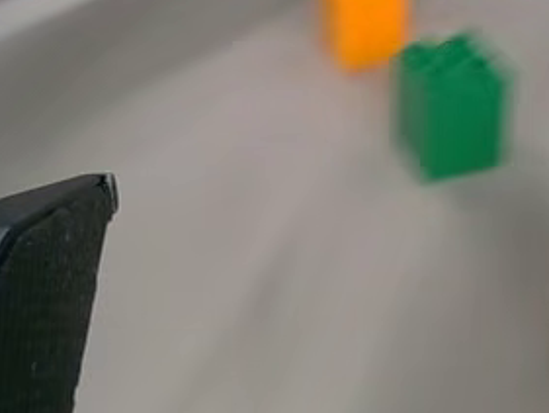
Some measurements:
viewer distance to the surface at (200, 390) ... 8.6 in.
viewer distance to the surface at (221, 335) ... 9.1 in.
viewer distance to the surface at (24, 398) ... 3.0 in.
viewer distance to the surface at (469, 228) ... 10.0 in.
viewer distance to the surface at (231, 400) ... 8.5 in.
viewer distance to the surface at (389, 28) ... 12.7 in.
